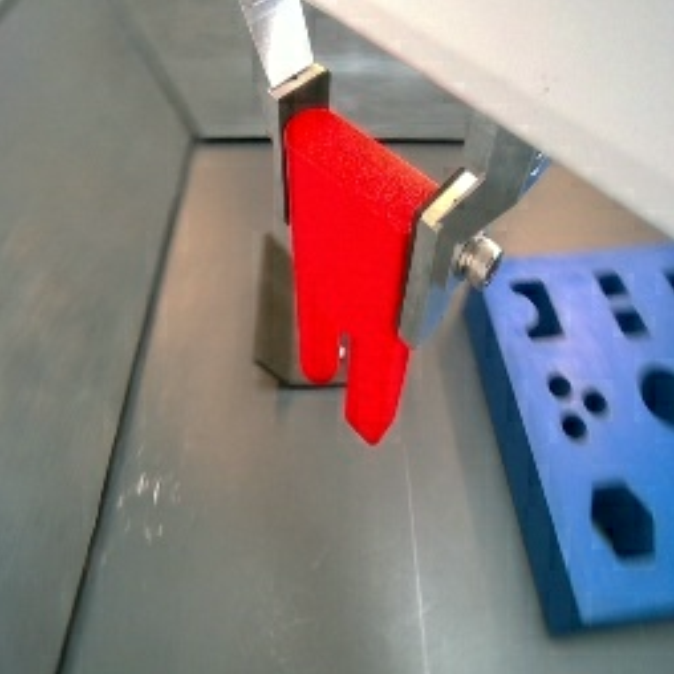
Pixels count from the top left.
depth from camera for the point at <107, 256>
400mm.
Which sits further from the lens, the point at <654, 131> or the point at <489, 563>?
The point at <489, 563>.
Which is further off, the point at <532, 587> or the point at <75, 224>?
The point at <75, 224>.
How far are the point at <330, 640> and the point at <489, 563> from each other?
127mm.
What distance separates the point at <330, 640> from the camera?
291mm.
